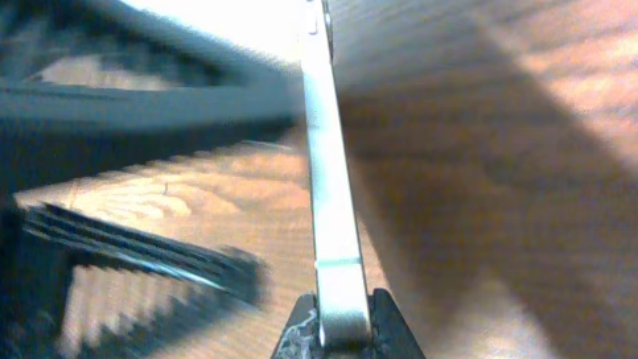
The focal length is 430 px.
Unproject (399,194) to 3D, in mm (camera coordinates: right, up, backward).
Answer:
(32, -6, -166)

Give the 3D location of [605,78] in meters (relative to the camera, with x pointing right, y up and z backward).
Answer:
(0.081, 0.028, -0.116)

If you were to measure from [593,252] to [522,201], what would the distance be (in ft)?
0.080

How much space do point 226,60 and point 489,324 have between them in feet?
0.343

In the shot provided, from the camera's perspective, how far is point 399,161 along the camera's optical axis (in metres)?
0.170

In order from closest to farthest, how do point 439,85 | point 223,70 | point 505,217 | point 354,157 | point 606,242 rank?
point 223,70, point 606,242, point 505,217, point 439,85, point 354,157

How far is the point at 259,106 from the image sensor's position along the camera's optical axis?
0.084 metres

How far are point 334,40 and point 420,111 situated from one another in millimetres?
84

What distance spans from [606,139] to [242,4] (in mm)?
288

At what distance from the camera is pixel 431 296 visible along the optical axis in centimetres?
14.4

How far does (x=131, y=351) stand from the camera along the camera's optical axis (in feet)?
0.406

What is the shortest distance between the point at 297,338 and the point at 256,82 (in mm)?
48

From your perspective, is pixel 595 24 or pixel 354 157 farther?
pixel 354 157

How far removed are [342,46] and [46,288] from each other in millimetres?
166

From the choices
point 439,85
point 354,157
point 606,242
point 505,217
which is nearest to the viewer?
point 606,242

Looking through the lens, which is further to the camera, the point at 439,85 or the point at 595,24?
the point at 439,85

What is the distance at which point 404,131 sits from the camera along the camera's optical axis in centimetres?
17.2

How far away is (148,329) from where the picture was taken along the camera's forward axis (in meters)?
0.126

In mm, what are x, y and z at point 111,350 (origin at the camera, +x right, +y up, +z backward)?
(-58, -48, -122)

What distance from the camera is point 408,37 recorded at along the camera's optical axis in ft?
0.603

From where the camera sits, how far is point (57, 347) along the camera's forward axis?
0.121 meters

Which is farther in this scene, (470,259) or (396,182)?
(396,182)

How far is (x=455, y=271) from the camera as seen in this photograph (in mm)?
139
